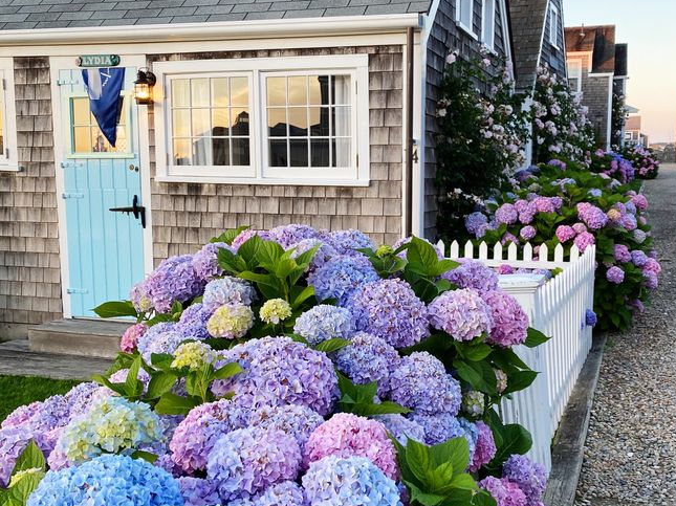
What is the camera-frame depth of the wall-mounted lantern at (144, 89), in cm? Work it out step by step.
Edges: (146, 68), (142, 105)
True size parallel to the image plane ≈ 37.0 cm
Size in the image = √((146 − 142)² + (105 − 68)²) = 37 px
Focal length ≈ 740 px
Distance = focal length × true size ÷ size in the image = 740 × 37.0 ÷ 37 = 740.0 cm
